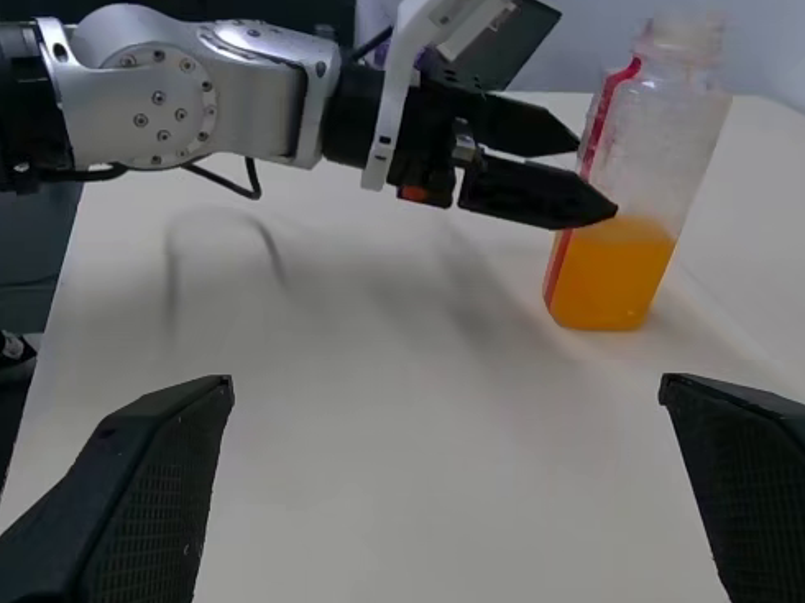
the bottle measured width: 2.3 inches
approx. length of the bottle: 6.2 inches
